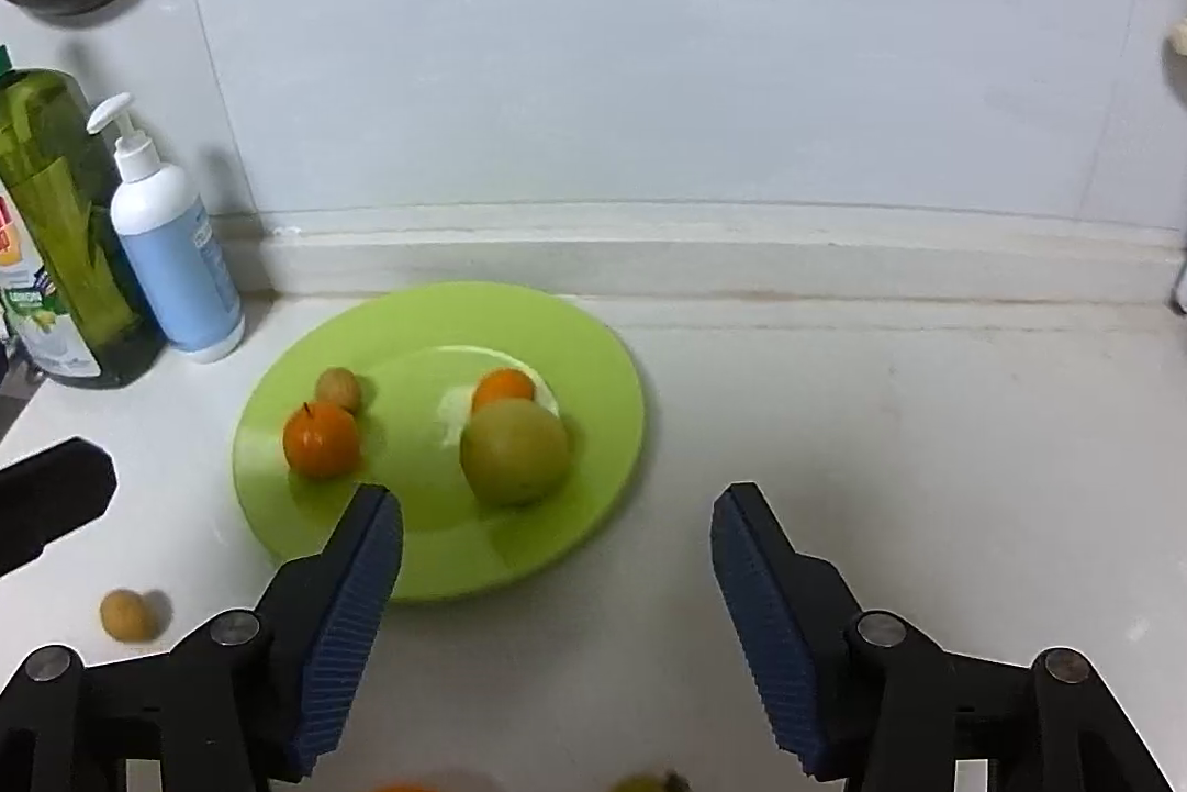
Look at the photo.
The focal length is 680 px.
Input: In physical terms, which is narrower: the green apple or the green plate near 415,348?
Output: The green apple.
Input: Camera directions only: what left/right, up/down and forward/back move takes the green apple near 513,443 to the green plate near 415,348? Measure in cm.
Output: Left: 6.7 centimeters, up: 3.6 centimeters, forward: 11.2 centimeters.
